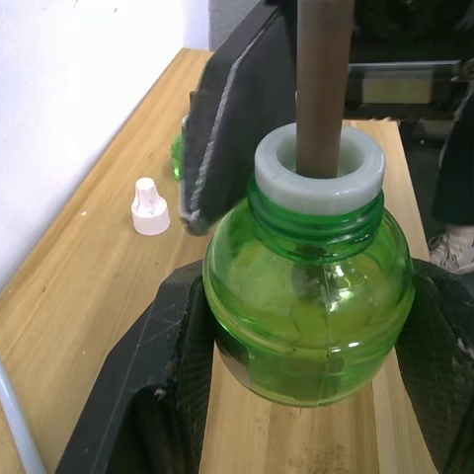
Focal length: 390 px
how wide the green liquid bottle is?
a) 2.1 centimetres b) 4.1 centimetres

b

